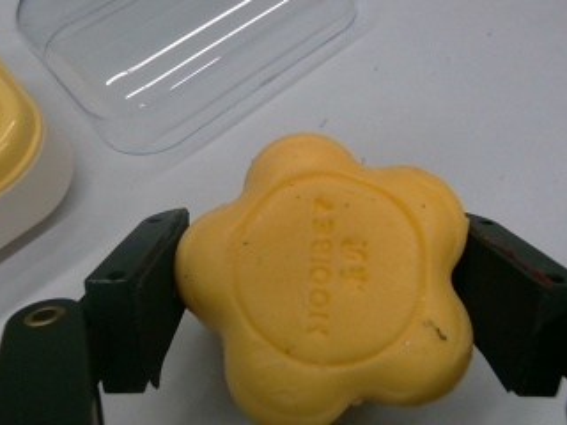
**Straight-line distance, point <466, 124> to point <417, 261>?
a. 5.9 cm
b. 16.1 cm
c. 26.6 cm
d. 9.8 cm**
d.

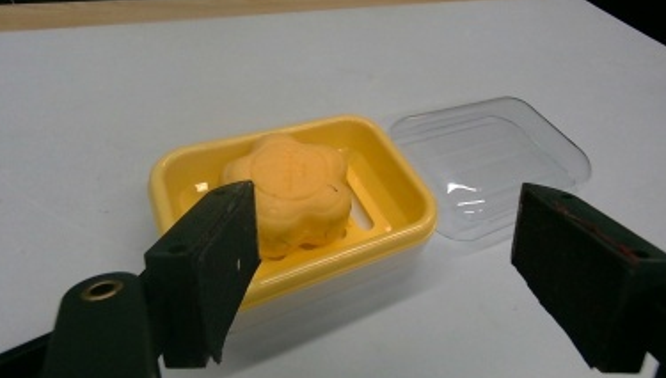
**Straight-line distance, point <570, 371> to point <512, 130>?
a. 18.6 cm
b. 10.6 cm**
a.

